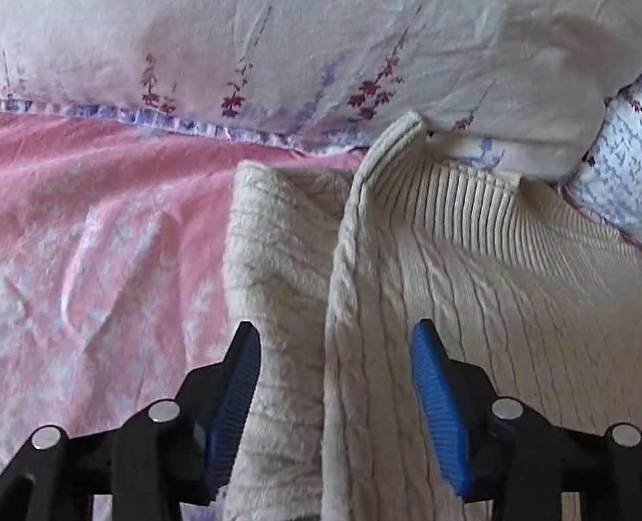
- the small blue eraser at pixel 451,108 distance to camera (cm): not in frame
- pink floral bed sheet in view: yes
